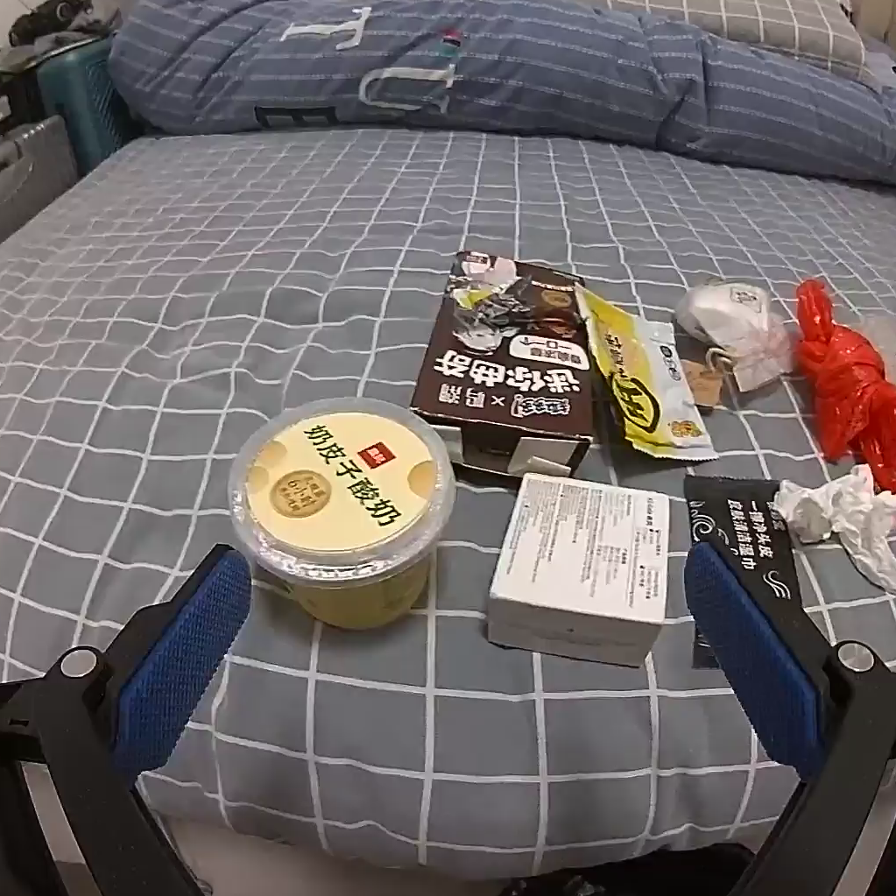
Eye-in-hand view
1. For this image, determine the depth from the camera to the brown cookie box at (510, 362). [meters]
~0.289 meters.
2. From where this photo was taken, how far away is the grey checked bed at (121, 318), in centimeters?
~39.5 centimeters.
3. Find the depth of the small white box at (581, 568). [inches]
~8.1 inches.
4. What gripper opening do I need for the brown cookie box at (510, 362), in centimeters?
~9.2 centimeters.
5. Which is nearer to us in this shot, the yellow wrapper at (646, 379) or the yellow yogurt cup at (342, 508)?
The yellow yogurt cup.
